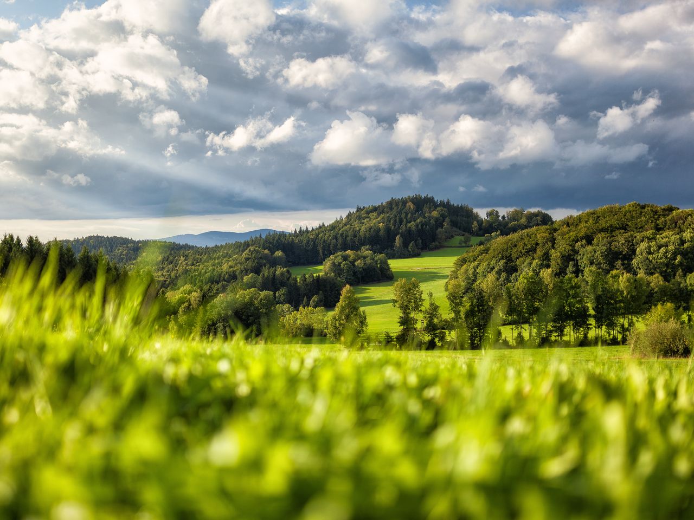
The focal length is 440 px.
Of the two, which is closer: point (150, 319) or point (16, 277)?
point (16, 277)

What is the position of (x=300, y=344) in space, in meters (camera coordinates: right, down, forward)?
(-0.52, 0.94, 4.94)

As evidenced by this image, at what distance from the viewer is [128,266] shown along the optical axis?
556 centimetres

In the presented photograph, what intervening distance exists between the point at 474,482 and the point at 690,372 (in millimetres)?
4269

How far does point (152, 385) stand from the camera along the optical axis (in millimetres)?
1886

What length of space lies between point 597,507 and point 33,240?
2169 inches

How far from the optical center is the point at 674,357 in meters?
41.2

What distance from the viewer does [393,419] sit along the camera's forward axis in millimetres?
1592

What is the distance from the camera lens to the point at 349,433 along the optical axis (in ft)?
4.28

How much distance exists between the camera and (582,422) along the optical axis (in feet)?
5.66

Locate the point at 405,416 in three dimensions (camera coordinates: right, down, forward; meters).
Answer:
(0.21, 0.57, 1.62)

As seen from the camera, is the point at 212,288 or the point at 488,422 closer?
the point at 488,422

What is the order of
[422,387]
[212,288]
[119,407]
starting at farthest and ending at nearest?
[212,288] > [422,387] > [119,407]

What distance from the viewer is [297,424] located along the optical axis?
4.69 feet

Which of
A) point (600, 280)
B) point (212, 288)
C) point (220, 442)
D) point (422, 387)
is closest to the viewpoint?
point (220, 442)

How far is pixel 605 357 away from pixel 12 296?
5889 millimetres

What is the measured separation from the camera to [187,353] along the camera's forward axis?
2973 mm

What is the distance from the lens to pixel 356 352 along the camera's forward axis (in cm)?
430

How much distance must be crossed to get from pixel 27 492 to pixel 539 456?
53.1 inches

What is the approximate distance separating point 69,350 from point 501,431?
2050 millimetres

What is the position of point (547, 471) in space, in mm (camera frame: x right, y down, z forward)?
(533, 562, 1181)

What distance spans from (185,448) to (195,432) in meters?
0.06

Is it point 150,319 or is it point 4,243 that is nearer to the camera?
point 150,319
